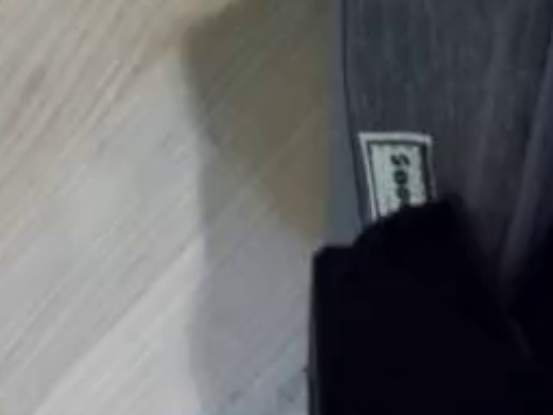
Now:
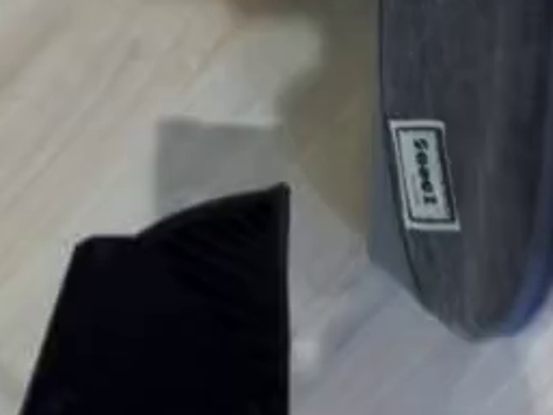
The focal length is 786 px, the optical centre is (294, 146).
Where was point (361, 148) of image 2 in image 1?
[311, 182]
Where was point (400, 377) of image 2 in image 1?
out of view
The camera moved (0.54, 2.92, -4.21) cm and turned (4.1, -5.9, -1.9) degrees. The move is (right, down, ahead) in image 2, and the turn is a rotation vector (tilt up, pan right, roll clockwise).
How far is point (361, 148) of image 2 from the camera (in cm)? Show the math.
Match in image 1: (311, 182)
Lens distortion: small
With the camera's turn undone = (311, 182) rotated by (-4.1, 5.9, 1.9) degrees = (391, 241)
Parallax in y = 241 - 148 = 93 px
Pixels from centre = 241 - 146 = 95 px
Depth = (focal length * move down - pixels from centre * move ahead) / parallax = (786 * 2.92 - 95 * (-4.21)) / 93 = (2295.12 - (-399.95)) / 93 = 2695.07 / 93 = 29.0 cm
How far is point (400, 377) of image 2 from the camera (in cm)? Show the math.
Match in image 1: out of view, so can't triangulate
Depth ~ 30.3 cm
